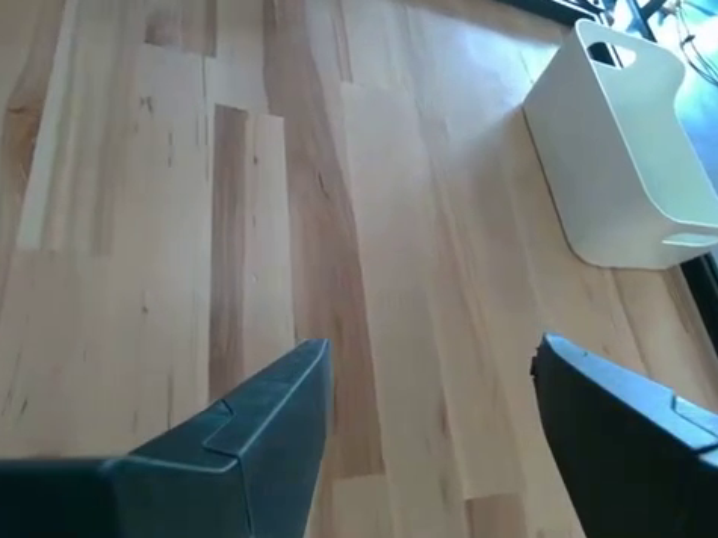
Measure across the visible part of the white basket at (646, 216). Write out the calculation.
Actual size ≈ 20.5 cm
Opposite edges: (566, 41), (683, 261)
Apparent size = sqrt((683 - 566)^2 + (261 - 41)^2) = 249 px
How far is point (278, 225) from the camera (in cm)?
29.2
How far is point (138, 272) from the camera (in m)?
0.246
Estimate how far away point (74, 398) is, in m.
0.212
